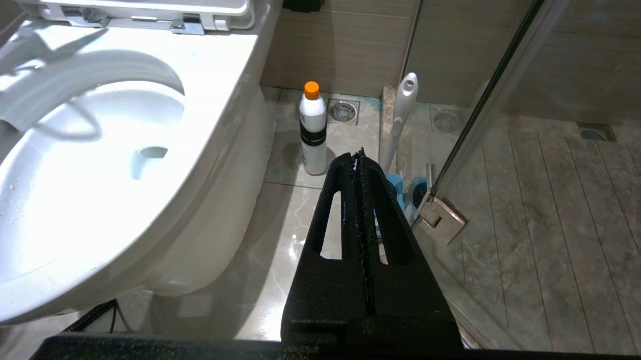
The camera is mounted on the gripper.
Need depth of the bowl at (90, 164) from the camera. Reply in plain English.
It's about 59.3 centimeters away.
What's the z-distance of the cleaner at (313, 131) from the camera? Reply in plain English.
Estimated at 74.9 centimeters.
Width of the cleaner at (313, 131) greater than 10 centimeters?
Nope
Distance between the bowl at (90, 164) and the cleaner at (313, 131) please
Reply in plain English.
Close to 44.4 centimeters.
